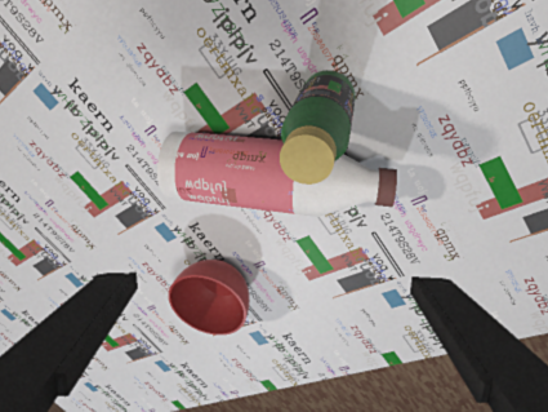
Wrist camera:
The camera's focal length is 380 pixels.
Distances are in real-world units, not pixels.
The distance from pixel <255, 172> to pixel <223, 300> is 21 centimetres.
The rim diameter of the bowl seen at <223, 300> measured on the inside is 8 centimetres.
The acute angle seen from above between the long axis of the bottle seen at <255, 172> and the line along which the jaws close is 1 deg.
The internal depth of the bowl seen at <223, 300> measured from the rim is 4 centimetres.
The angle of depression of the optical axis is 54 deg.
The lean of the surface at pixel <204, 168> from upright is 61 deg.
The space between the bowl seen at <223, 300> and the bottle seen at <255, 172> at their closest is 8 centimetres.
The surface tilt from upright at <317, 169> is 90 deg.
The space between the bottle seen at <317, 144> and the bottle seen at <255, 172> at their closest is 1 centimetre.
